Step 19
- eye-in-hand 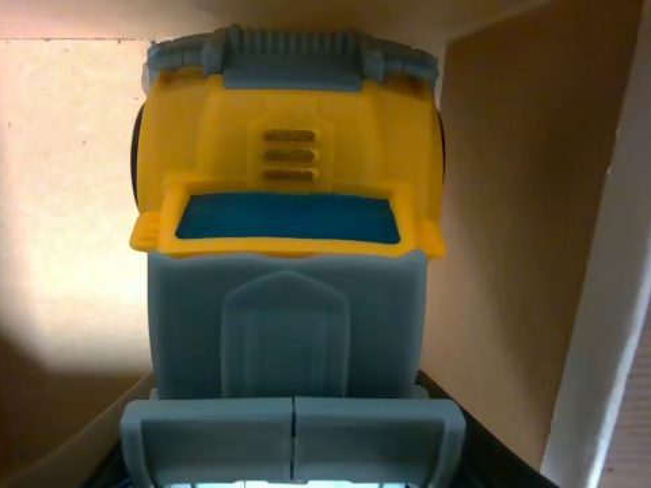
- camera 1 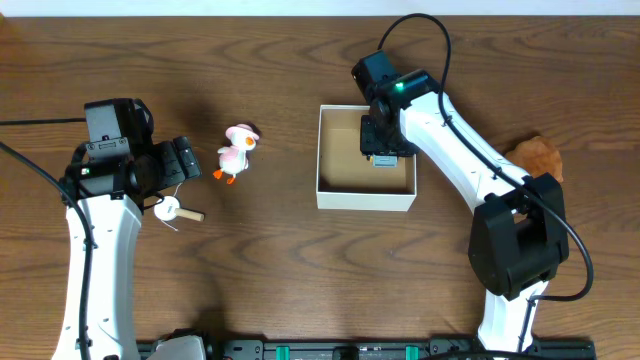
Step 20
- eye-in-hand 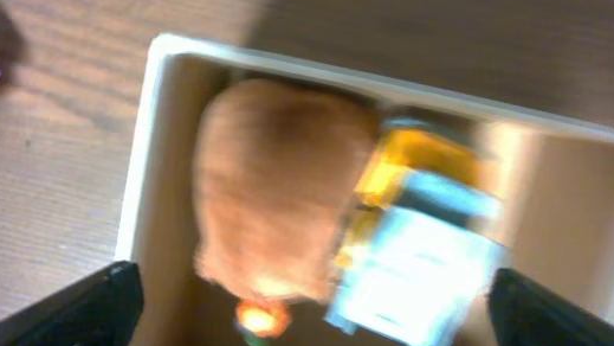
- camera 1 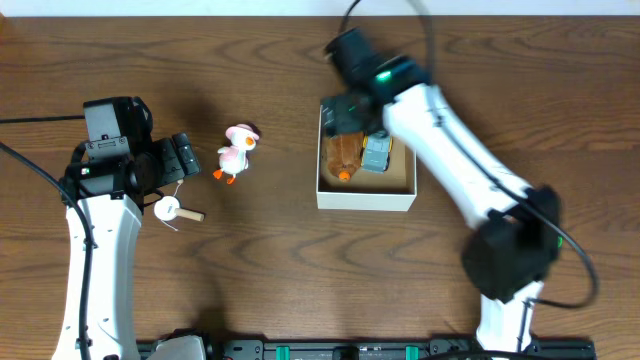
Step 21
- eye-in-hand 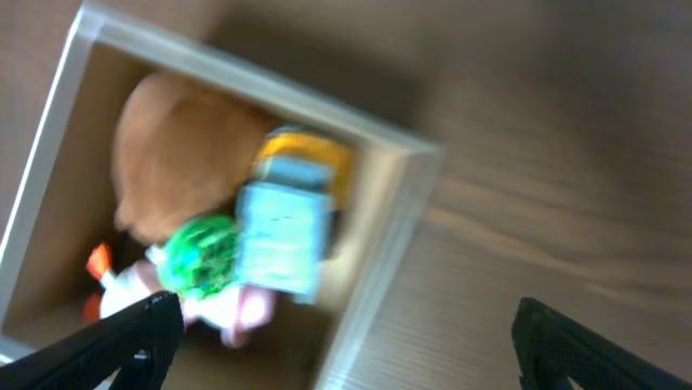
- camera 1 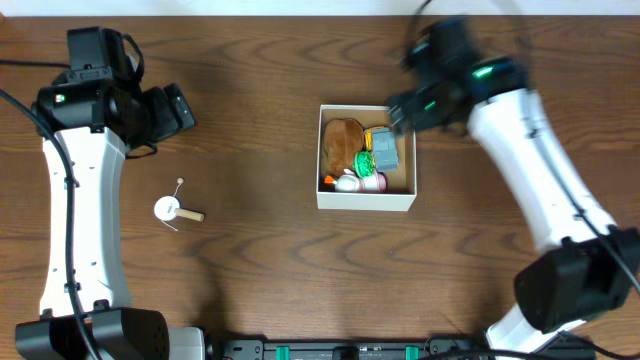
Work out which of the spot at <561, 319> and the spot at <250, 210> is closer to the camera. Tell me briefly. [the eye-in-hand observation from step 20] The spot at <561, 319>, by the look of it.
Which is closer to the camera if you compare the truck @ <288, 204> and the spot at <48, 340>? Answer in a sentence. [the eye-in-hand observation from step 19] The truck @ <288, 204> is closer to the camera.
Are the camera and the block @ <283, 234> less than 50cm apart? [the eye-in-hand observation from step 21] Yep
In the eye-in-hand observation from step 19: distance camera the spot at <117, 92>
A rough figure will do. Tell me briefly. Roughly 15cm.
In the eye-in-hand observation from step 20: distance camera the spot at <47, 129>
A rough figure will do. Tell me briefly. Looks like 25cm.
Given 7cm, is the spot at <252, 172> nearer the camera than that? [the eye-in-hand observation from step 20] Nope
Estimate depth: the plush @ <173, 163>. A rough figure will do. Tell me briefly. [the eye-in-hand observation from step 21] Around 19cm.
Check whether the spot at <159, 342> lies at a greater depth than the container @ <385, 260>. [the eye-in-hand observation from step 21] Nope
